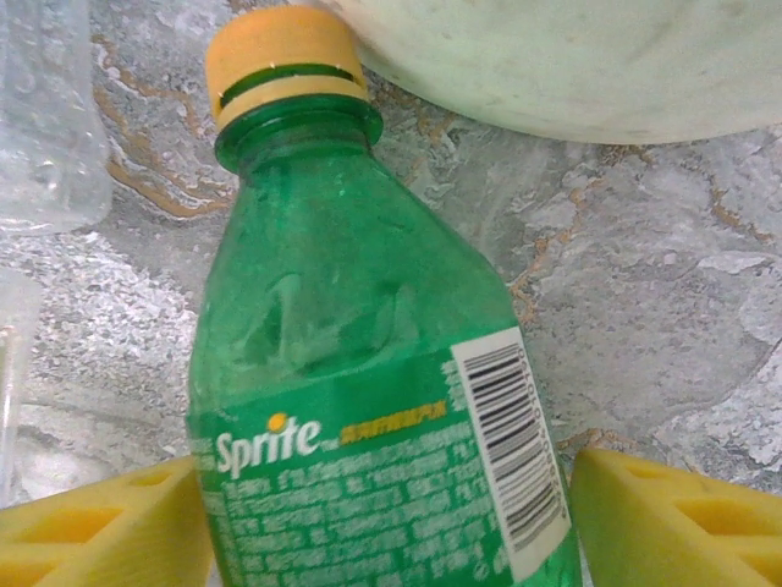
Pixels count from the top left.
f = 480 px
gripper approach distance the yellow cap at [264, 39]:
2 centimeters
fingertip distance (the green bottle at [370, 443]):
4 centimeters
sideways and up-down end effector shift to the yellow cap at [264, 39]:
left: 2 centimeters, up: 8 centimeters
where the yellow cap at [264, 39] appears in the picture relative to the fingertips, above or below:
above
